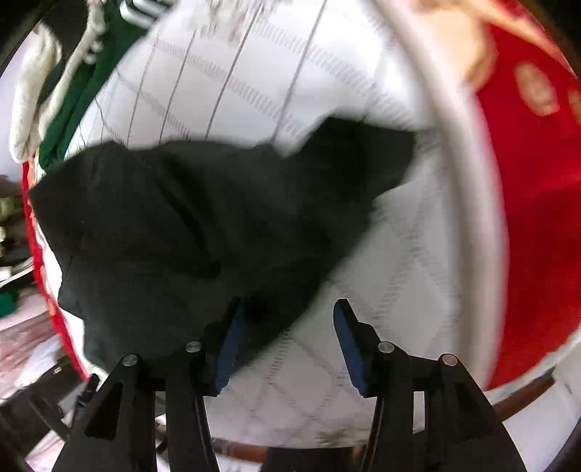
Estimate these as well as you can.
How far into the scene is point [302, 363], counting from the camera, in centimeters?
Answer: 16
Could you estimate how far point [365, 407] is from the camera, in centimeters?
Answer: 16
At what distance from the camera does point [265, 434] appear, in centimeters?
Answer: 21
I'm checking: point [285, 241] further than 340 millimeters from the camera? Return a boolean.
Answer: false
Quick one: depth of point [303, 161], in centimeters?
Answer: 12
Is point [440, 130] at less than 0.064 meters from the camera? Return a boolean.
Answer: false
